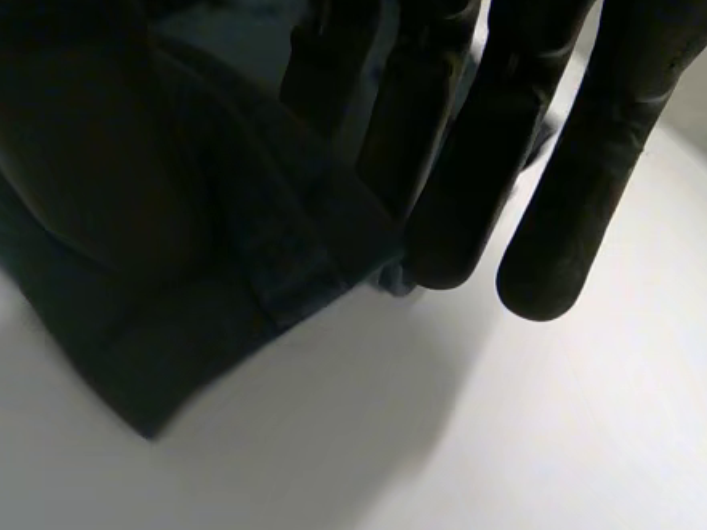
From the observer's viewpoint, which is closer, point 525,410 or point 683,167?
point 525,410

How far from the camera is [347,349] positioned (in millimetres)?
161

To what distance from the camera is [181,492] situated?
0.402 feet

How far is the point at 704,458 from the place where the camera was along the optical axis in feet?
0.689

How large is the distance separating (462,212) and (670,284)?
0.227 m

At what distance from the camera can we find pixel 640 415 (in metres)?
0.208

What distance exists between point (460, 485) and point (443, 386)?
1.09 inches

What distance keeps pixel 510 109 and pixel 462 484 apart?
9.0 cm

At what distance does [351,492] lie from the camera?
13.9cm

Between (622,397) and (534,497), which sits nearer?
(534,497)

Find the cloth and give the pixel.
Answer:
(209, 324)

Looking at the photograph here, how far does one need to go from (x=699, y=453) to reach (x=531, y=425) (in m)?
0.077

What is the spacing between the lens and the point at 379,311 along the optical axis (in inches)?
6.85

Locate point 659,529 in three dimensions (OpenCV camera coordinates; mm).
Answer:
(89, 77, 179)

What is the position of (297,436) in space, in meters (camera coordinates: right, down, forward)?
(-0.013, 0.039, 0.140)

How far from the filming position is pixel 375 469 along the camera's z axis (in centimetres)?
14.5

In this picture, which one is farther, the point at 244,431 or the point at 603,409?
the point at 603,409

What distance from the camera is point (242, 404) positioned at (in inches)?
5.45
